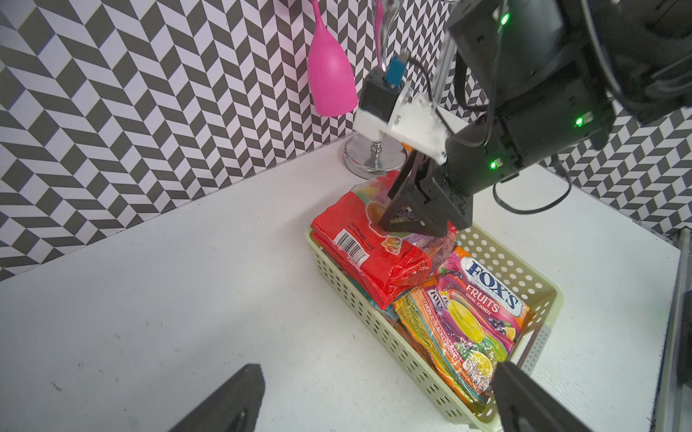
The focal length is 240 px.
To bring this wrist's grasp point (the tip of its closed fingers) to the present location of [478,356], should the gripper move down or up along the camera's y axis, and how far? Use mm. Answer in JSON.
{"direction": "down", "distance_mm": 84}

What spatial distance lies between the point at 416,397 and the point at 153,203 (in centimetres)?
49.8

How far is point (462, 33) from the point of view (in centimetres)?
15.7

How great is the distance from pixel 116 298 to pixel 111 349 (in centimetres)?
6.8

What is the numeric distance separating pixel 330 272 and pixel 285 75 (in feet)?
1.145

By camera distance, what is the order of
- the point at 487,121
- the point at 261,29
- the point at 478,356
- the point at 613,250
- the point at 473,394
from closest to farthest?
the point at 473,394 → the point at 487,121 → the point at 478,356 → the point at 261,29 → the point at 613,250

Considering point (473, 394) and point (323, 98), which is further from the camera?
point (323, 98)

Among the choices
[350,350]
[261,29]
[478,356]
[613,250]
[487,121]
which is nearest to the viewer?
[487,121]

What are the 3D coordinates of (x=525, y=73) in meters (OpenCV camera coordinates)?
(0.108, -0.098, 0.162)

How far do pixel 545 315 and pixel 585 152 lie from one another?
0.541 m

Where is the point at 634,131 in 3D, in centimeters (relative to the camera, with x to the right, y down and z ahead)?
(59.0, -20.4, 52.9)

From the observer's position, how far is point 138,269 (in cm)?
36.4

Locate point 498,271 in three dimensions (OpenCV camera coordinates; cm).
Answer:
(20.7, 6.0, 37.4)

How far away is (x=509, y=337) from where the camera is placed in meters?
0.297

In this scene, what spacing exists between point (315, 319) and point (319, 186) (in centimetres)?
26.4

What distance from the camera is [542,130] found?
180 mm

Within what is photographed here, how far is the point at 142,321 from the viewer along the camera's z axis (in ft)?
1.056

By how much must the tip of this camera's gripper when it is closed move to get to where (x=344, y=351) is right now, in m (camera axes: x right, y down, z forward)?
(-0.026, 0.101, 0.226)

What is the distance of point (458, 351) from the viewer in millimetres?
273

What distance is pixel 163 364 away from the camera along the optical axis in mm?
295

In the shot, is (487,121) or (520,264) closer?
(487,121)

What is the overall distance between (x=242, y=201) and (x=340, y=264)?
27.0 cm

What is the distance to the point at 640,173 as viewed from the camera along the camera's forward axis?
21.65 inches

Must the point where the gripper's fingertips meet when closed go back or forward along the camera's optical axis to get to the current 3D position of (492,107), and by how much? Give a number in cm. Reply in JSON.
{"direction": "forward", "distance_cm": 8.3}

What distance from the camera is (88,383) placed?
10.94 inches

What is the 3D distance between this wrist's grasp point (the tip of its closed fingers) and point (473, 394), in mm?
40

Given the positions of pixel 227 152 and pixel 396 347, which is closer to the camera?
pixel 396 347
